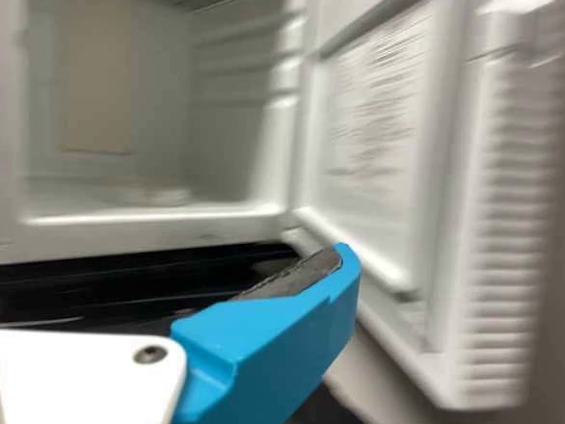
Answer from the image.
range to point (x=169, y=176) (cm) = 59.4
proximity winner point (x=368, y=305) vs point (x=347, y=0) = point (x=368, y=305)
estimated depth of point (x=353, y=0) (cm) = 30.1
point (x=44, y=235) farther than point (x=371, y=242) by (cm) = 7.3
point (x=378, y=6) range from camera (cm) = 26.2
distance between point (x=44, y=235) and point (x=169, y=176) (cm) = 26.3
